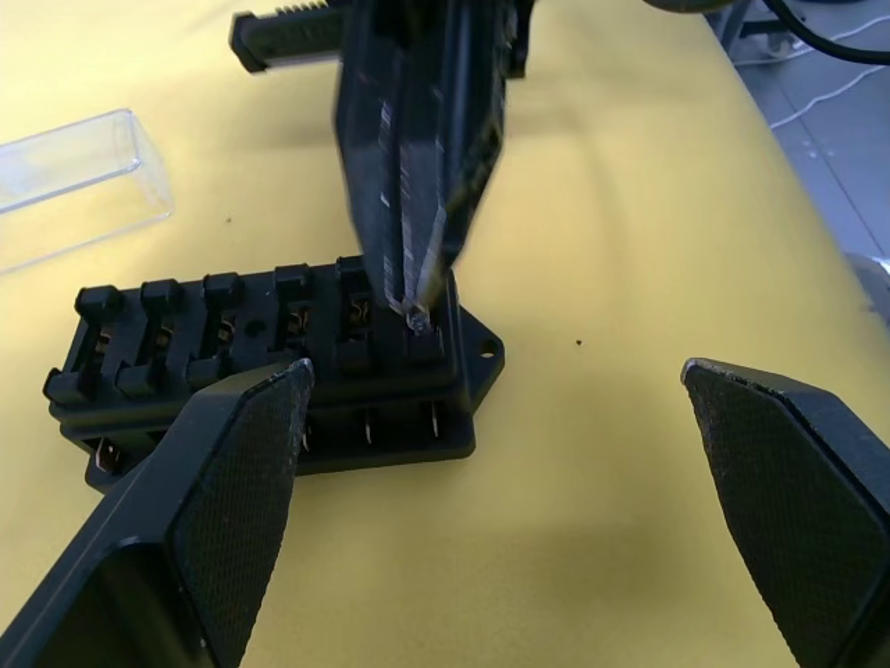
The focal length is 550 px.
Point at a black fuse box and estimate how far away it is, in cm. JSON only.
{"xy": [397, 395], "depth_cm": 11.6}
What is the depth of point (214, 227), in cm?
19.4
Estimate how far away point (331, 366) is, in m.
0.114
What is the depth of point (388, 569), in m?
0.121
